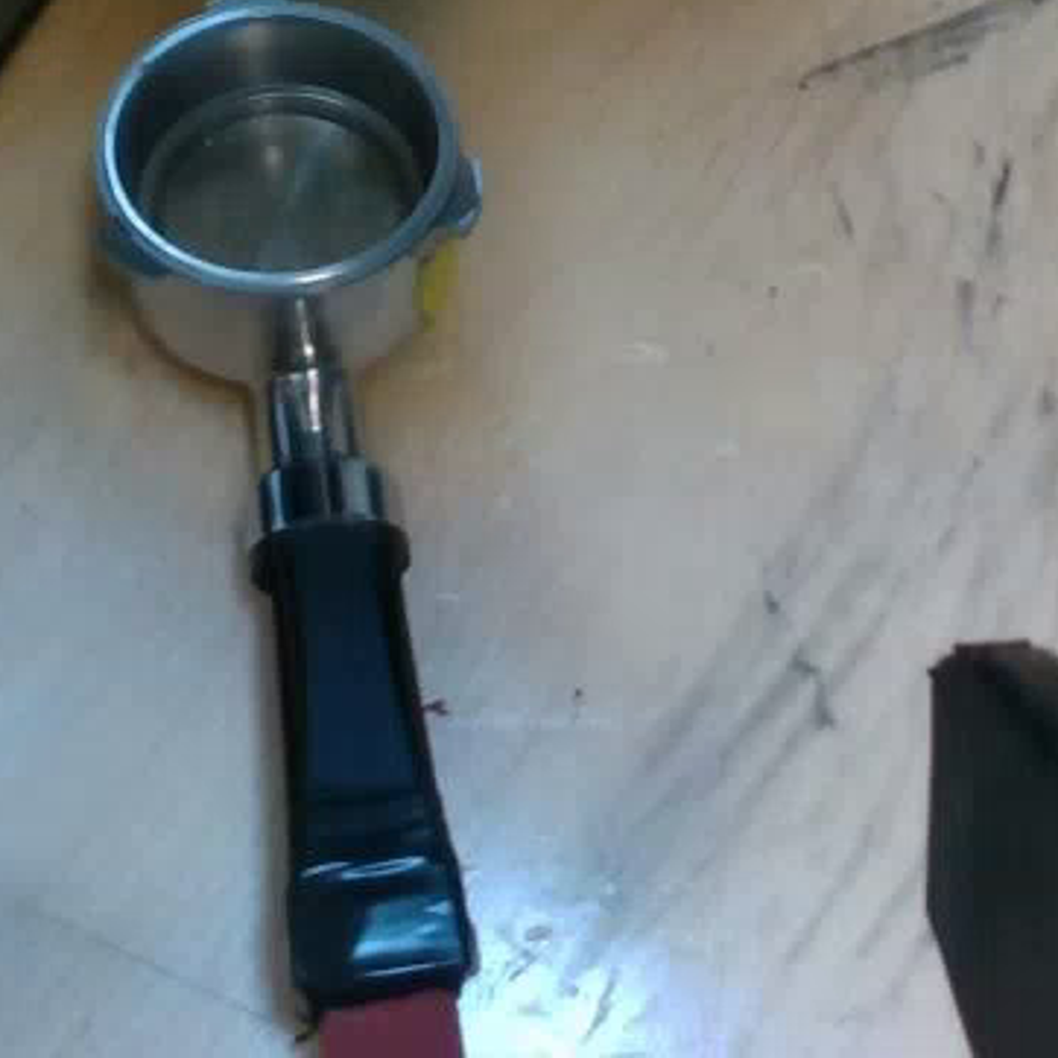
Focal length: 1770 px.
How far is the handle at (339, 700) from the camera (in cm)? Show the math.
Physical size ≈ 7.0 cm
Edges: (310, 525), (389, 995)
Apparent size = √((389 - 310)² + (995 - 525)²) = 477 px
Distance from the camera = focal length · physical size / apparent size = 1770 · 7.0 / 477 = 26.0 cm
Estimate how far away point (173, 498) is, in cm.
30.0
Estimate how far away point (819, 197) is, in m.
0.335
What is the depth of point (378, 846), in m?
0.252
